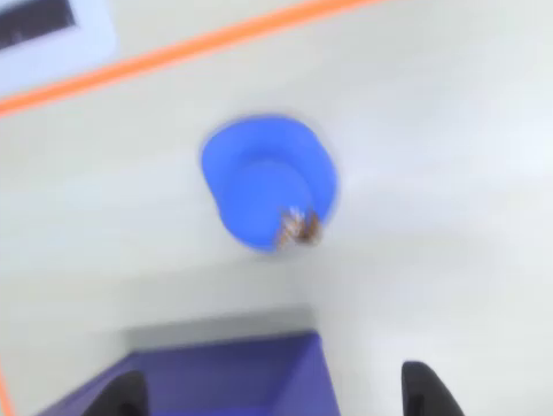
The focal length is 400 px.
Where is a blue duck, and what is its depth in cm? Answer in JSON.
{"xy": [267, 182], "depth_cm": 22.8}
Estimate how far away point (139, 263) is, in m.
0.276
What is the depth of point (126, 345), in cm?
28.3
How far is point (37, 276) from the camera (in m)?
0.297
